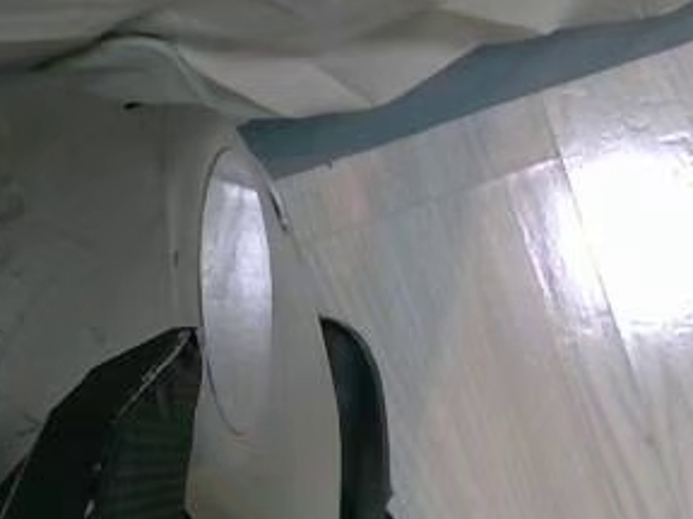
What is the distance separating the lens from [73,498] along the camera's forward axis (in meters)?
0.079

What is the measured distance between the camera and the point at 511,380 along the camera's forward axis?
20.55 inches

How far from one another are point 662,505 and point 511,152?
20.9cm

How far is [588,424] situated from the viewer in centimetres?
52.2

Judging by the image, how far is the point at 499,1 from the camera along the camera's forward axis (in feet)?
0.764

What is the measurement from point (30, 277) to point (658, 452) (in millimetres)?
449

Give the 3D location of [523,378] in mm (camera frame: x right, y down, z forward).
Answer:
(96, 65, 522)

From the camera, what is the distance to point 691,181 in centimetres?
51.7

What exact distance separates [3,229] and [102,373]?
59 millimetres

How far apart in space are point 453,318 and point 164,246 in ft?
1.161

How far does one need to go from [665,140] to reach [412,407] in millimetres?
199

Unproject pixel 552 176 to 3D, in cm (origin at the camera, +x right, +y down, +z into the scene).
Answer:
(11.2, -4.5, 52.2)

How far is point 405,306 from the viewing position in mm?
518

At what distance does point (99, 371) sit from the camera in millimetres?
96

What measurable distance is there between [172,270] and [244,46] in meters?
0.078

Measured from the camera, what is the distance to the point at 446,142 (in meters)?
0.524

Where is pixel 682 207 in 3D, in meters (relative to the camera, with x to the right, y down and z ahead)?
(0.183, -0.028, 0.517)

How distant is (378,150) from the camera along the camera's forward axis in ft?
1.734
